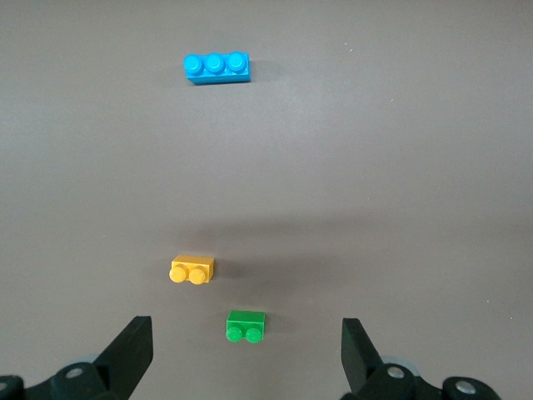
(1) relative position of the green two-stud brick at (246, 327) wrt fingertips in gripper coords
Use cm.
Solution: left by 2.7, down by 17.3 and forward by 35.3
(2) How far must the end effector move forward until its tips are level with the blue three-stud brick at (216, 67) (cm)?
Solution: 31.5
(3) which direction should the robot hand go, and how much, to face the blue three-stud brick at (216, 67) straight on
Use cm.
Solution: left by 6.5 and up by 23.0
(4) Horizontal alignment with the yellow block at (192, 270) requires moving which way, left or right?
Solution: left
